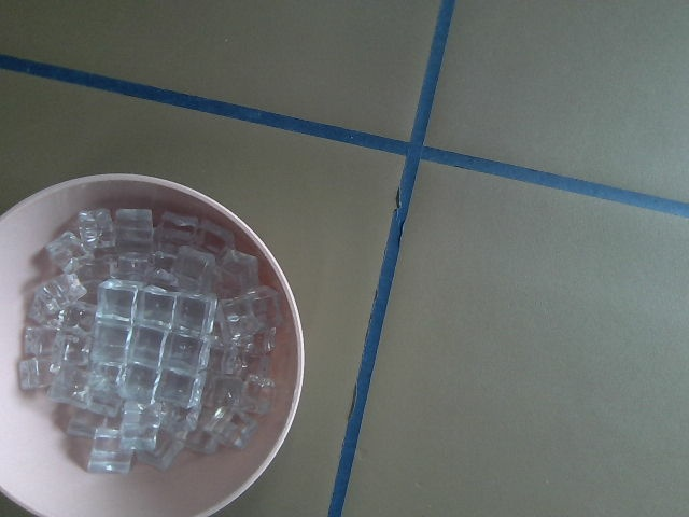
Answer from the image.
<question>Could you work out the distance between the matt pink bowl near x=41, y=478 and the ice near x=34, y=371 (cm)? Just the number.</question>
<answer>6.7</answer>
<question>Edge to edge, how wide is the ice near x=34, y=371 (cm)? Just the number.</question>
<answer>2.0</answer>
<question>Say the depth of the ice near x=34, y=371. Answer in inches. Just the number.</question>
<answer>12.7</answer>
